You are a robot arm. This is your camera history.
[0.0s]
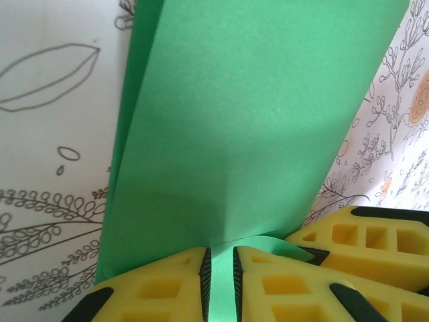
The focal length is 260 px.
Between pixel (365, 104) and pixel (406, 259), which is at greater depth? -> The farther one is pixel (365, 104).
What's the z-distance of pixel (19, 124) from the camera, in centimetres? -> I'd estimate 4.8 centimeters.
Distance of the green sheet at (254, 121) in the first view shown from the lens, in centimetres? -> Estimated at 8.3 centimeters.
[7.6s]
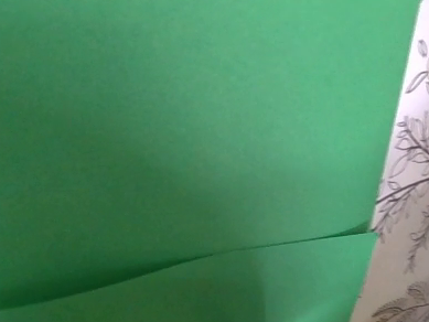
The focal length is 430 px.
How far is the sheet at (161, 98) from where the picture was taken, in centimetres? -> I'd estimate 7.2 centimeters.
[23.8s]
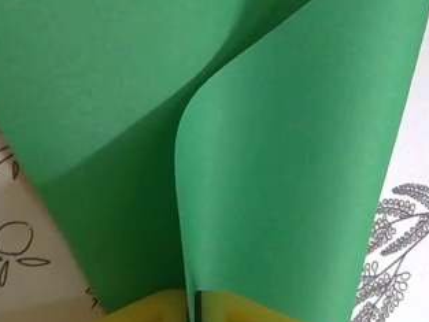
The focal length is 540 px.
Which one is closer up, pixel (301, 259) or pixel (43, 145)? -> Pixel (43, 145) is in front.
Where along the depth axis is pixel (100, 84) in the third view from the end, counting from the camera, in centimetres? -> Maybe 5.3 centimeters.
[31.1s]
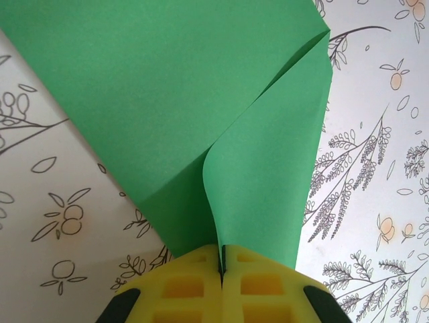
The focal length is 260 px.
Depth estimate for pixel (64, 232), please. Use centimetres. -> Maybe 7.4 centimeters.
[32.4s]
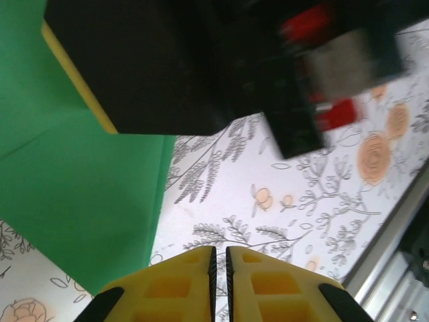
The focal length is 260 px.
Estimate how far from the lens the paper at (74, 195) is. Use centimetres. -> That's 11.1 centimeters.
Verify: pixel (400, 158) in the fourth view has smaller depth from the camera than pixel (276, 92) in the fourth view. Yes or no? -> No.
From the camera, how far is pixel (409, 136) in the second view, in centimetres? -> That's 11.5 centimeters.
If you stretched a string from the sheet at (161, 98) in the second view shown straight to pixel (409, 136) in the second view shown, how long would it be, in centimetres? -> Somewhere around 7.6 centimeters.
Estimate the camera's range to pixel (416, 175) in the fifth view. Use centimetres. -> Somewhere near 23.1 centimeters.
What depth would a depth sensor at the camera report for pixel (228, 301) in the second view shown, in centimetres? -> Pixel (228, 301) in the second view shown sits about 8.7 centimeters away.
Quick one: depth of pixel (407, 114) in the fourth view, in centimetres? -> 13.4 centimeters, roughly.
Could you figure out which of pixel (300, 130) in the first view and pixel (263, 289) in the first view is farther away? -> Farther: pixel (300, 130) in the first view
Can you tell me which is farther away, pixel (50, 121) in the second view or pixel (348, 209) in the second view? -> Pixel (348, 209) in the second view.
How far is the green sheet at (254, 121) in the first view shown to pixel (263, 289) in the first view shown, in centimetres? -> 4.8 centimeters
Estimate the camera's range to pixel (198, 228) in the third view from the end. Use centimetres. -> 9.3 centimeters, roughly.
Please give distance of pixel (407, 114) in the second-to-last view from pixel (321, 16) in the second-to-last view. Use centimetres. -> Straight line: 7.2 centimeters.
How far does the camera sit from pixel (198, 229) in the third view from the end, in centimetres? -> Estimated at 9.3 centimeters.
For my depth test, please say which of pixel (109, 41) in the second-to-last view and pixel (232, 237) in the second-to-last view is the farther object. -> Pixel (232, 237) in the second-to-last view.
